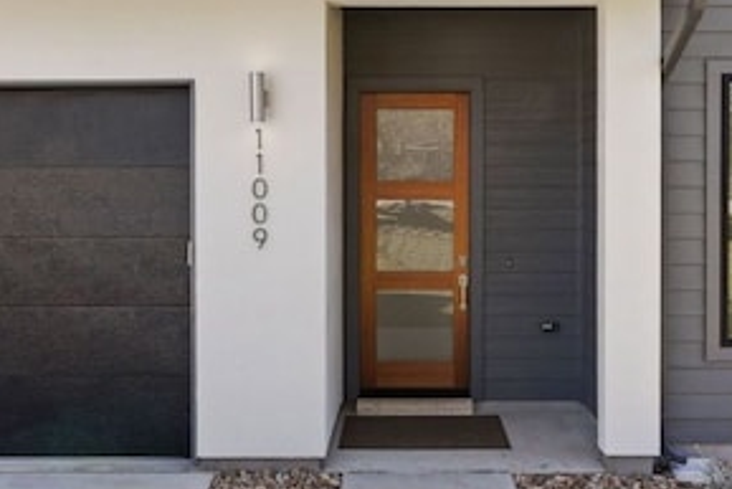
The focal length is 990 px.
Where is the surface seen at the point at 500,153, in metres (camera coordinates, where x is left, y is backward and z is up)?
(-0.94, -6.78, 0.63)

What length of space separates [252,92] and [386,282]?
197cm

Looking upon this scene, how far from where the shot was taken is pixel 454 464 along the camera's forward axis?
18.5ft

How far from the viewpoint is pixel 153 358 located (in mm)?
5771

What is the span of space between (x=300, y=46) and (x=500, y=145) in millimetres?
1879

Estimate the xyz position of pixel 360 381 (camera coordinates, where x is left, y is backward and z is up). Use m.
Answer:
(0.02, -6.93, -0.95)

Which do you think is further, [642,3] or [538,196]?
[538,196]

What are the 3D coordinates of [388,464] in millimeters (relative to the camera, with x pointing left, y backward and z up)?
(-138, -5660, -1246)

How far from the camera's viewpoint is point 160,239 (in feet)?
18.8

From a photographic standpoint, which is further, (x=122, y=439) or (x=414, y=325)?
(x=414, y=325)

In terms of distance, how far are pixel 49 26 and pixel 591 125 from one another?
332 cm

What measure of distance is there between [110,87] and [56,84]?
0.29 meters

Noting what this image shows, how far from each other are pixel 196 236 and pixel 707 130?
3.04m

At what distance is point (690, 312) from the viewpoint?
228 inches

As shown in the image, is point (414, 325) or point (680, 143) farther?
point (414, 325)

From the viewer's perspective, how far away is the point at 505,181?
6.78 m

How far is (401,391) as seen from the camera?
692 centimetres

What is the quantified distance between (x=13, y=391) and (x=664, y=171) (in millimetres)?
3990

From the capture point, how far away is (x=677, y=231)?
577 centimetres

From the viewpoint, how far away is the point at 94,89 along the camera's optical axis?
18.7 feet

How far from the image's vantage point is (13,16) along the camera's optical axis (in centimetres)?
557
